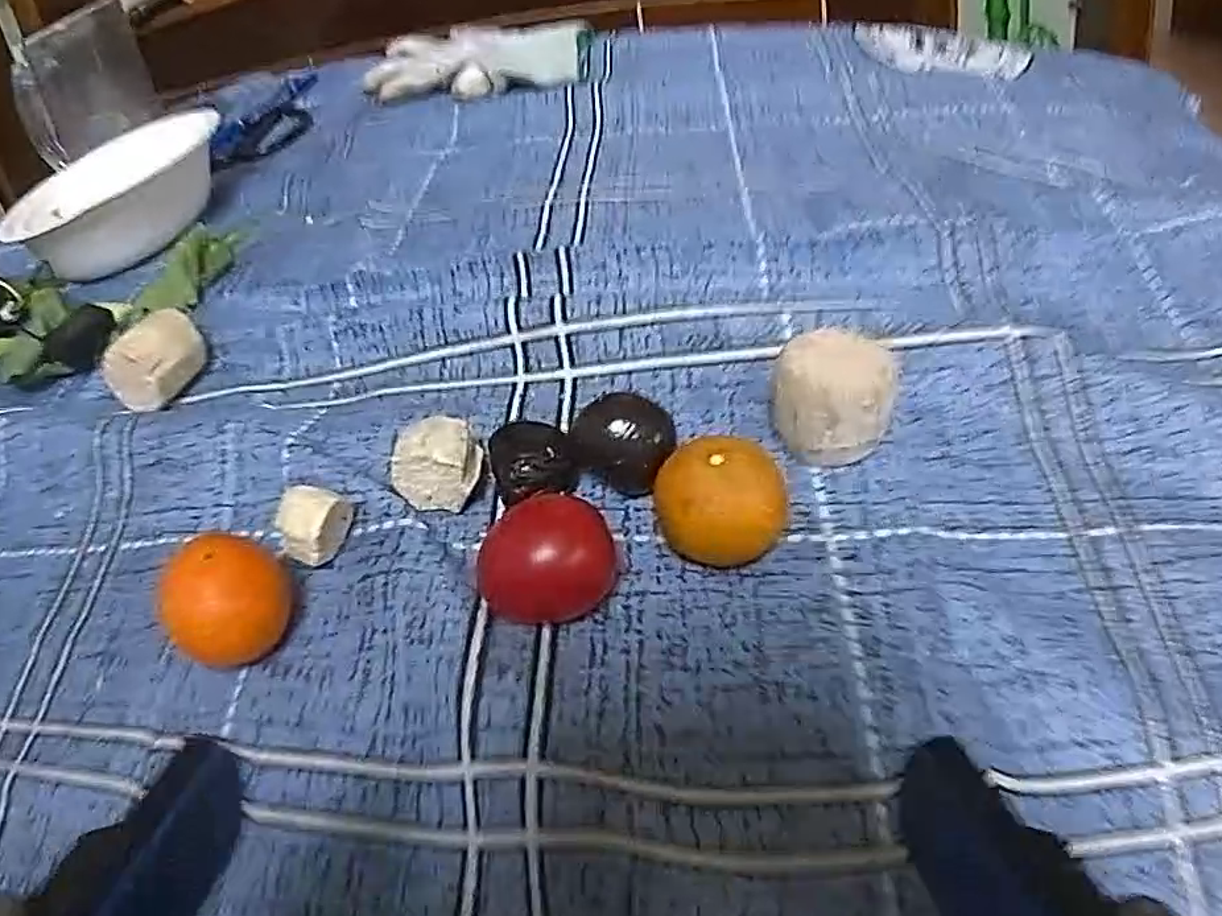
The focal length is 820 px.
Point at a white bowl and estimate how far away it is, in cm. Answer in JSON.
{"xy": [132, 194], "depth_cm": 35.6}
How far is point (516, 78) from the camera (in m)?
0.463
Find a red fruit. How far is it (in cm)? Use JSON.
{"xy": [550, 562], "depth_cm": 18.1}
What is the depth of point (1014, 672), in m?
0.160
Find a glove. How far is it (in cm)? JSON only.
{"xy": [470, 62], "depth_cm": 46.9}
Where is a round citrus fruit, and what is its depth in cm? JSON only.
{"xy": [719, 491], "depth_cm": 18.4}
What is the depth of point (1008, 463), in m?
0.202
